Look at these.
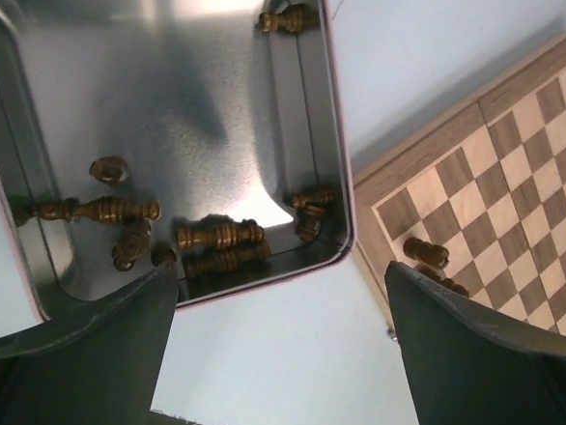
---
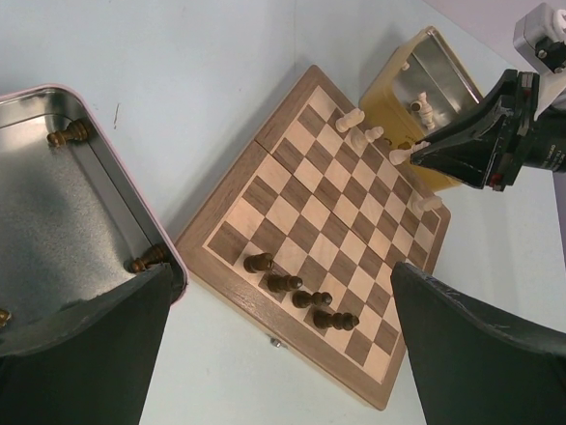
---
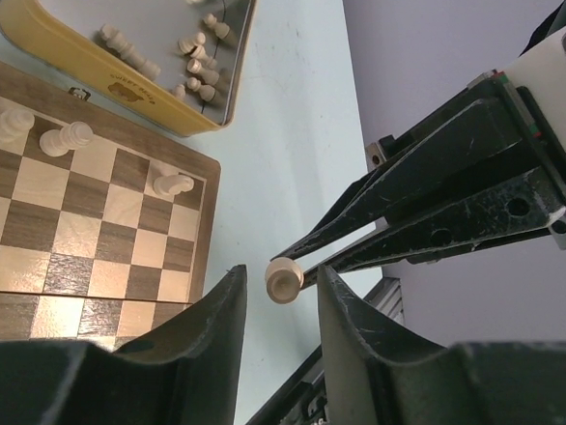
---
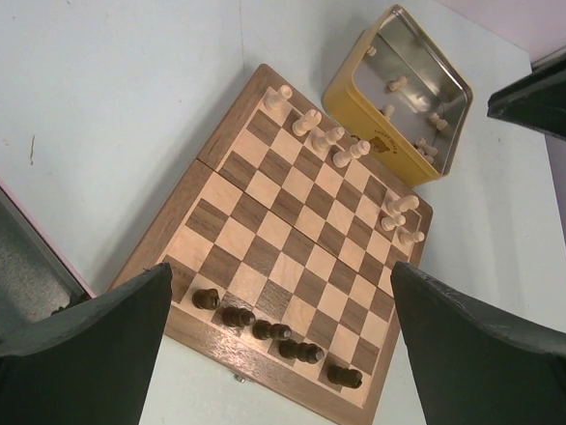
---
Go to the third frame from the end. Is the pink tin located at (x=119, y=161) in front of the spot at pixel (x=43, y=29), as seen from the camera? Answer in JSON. {"estimate": true}
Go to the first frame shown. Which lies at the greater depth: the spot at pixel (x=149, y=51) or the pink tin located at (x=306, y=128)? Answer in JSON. {"estimate": "pink tin located at (x=306, y=128)"}
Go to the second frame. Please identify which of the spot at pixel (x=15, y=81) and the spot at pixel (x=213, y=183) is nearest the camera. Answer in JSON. {"estimate": "spot at pixel (x=15, y=81)"}
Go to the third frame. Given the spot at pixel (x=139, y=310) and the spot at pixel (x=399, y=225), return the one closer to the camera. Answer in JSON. {"estimate": "spot at pixel (x=399, y=225)"}
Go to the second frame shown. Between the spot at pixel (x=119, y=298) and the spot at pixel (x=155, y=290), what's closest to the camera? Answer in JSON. {"estimate": "spot at pixel (x=119, y=298)"}
